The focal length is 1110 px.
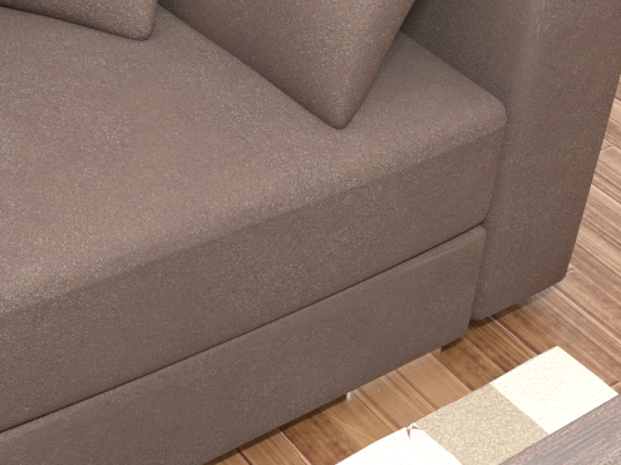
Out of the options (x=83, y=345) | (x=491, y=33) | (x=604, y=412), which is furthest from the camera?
(x=491, y=33)

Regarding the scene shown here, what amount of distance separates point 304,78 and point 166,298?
38 centimetres

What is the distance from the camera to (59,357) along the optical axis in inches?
56.1

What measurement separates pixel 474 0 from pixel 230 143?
48 centimetres

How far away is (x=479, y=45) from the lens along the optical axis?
178cm

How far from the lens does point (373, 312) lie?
1802 millimetres

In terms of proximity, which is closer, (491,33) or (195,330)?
(195,330)

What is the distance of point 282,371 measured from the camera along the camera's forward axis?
174 cm

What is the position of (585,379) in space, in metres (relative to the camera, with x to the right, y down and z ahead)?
(0.51, 0.27, 2.02)

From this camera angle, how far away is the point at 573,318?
2162 millimetres

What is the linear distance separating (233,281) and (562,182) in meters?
0.69

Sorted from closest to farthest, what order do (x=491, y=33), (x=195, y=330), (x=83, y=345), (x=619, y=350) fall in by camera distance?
1. (x=83, y=345)
2. (x=195, y=330)
3. (x=491, y=33)
4. (x=619, y=350)

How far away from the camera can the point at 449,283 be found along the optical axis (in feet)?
6.21

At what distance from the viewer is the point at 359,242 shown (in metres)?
1.66

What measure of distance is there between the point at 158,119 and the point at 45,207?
23 centimetres

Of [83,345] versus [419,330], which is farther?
[419,330]

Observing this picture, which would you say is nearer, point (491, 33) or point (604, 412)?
point (604, 412)

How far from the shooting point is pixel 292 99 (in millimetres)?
1661

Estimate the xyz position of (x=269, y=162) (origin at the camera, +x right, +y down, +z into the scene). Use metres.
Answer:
(-0.06, -0.09, 1.55)

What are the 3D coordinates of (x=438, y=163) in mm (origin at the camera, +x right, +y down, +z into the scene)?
(193, -104, 1681)

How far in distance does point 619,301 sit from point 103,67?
1136mm

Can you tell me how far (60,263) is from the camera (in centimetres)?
137

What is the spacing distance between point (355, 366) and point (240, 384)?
245 millimetres
